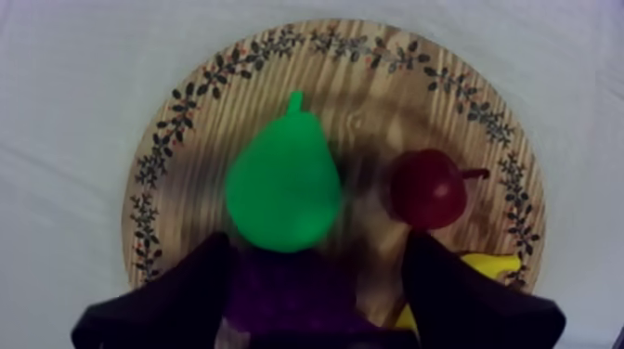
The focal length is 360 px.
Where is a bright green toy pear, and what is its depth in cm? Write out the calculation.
Location: (282, 181)
Edges: (245, 238), (326, 144)
Span in the image = sqrt((326 - 245)**2 + (238 - 144)**2) = 124 px
Physical span ~ 7.2 cm
Distance = focal length * physical span / span in the image = 360 * 7.2 / 124 = 20.9 cm
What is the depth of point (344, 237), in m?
0.255
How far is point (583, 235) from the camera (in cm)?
24.8
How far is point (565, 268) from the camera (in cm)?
25.1
